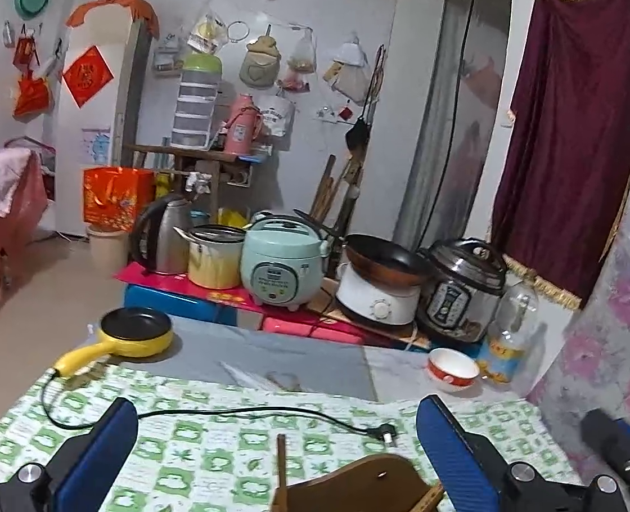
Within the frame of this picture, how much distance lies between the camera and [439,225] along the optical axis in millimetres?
2232

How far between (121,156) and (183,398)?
207.3 cm

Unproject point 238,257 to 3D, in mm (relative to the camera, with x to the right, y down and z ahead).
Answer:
(-200, 2, 899)

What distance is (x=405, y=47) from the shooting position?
1879 millimetres

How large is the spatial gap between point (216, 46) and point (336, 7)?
2.823 ft

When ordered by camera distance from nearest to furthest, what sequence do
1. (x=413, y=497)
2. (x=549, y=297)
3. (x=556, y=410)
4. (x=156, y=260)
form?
(x=413, y=497), (x=556, y=410), (x=549, y=297), (x=156, y=260)

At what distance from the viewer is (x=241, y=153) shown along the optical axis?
193.8cm

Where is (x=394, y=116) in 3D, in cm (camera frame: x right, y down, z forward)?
(51.2, -89.4, 204.3)

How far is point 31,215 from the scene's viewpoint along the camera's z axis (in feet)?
4.339

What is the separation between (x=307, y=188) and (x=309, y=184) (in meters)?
0.029

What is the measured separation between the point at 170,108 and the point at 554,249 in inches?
92.47

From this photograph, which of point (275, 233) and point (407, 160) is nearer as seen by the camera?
point (275, 233)

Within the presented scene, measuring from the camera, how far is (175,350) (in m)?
0.619

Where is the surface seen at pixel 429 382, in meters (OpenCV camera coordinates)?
(0.250, 0.262, 0.676)

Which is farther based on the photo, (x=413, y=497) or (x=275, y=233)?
(x=275, y=233)

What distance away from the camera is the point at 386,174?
217.2 cm

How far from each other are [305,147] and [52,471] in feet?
7.781

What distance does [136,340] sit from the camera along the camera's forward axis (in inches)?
21.39

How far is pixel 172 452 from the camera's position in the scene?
363 millimetres

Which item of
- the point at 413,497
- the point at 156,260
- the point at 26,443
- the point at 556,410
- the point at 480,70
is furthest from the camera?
the point at 480,70

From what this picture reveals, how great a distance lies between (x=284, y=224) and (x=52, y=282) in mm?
1541

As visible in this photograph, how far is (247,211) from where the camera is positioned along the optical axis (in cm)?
236.0

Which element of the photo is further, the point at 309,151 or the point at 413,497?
the point at 309,151
